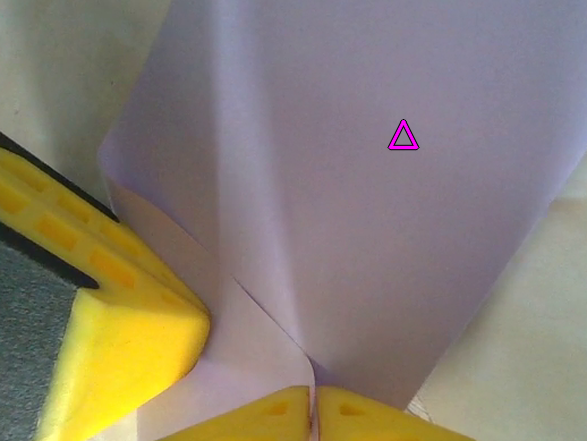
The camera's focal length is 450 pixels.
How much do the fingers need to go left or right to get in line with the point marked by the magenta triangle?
2 cm to the right.
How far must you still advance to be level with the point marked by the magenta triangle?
2 cm.
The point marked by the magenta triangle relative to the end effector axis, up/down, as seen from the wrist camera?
5 cm up.
